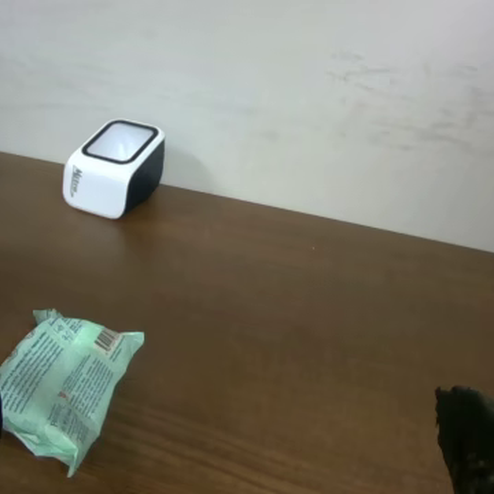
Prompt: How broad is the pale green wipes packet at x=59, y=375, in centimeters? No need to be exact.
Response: Around 7 centimeters.

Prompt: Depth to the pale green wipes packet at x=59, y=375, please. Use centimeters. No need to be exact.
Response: Around 27 centimeters.

